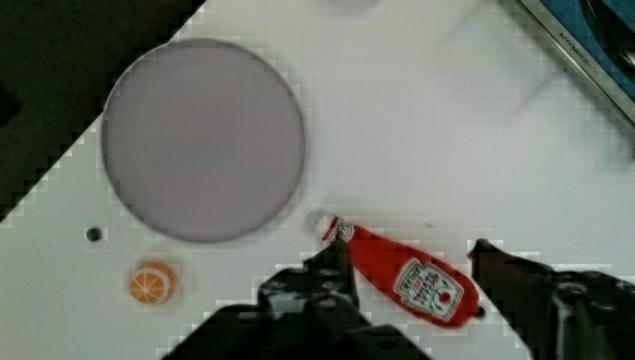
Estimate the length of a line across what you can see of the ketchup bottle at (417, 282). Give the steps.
Actual size: about 20.8 cm
Edges: (319, 233), (477, 313)
Size in pixels = sqrt((477 - 319)^2 + (313 - 233)^2) = 177 px
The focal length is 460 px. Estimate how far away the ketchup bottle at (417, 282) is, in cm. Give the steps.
Distance = focal length * actual size / size in pixels = 460 * 20.8 / 177 = 54.1 cm
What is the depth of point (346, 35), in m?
0.579
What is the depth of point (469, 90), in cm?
58.2
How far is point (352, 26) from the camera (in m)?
0.580
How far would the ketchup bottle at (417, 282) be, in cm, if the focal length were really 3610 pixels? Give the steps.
Distance = focal length * actual size / size in pixels = 3610 * 20.8 / 177 = 424.2 cm
